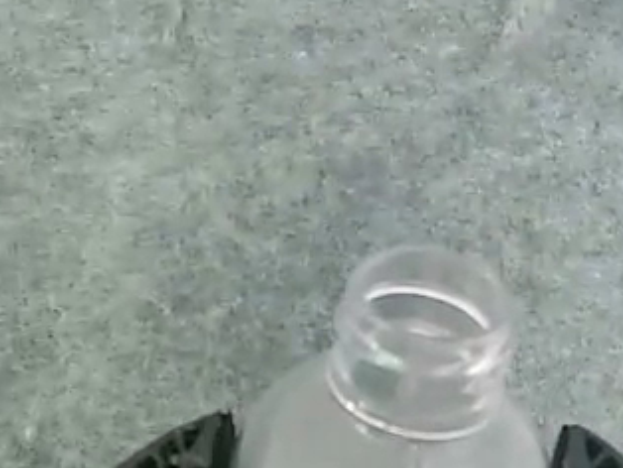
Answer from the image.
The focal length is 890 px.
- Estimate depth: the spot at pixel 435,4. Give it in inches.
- about 13.9 in
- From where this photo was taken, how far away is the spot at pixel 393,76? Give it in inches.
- about 13.2 in
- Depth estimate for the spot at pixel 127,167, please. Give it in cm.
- about 29.8 cm
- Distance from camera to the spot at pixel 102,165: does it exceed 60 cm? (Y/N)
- N
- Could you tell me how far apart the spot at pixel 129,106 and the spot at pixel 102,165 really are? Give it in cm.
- about 2.5 cm
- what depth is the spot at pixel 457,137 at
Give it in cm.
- about 32.8 cm
